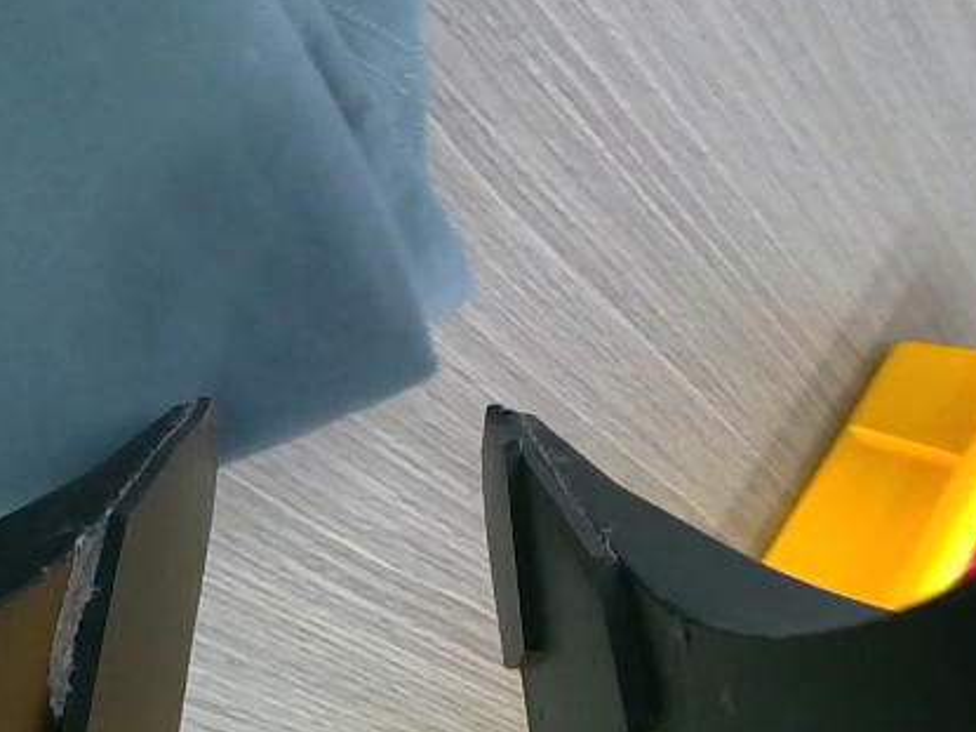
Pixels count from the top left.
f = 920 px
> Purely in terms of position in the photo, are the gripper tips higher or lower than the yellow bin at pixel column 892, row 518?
Higher.
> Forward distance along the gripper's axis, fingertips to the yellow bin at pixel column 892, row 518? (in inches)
~2.5 in.
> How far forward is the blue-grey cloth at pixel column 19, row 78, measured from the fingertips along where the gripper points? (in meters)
~0.063 m.
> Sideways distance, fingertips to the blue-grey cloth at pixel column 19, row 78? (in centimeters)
6.3 cm to the left.
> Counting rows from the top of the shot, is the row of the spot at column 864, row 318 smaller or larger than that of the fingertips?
Smaller.
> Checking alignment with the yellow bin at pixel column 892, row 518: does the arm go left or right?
Right.
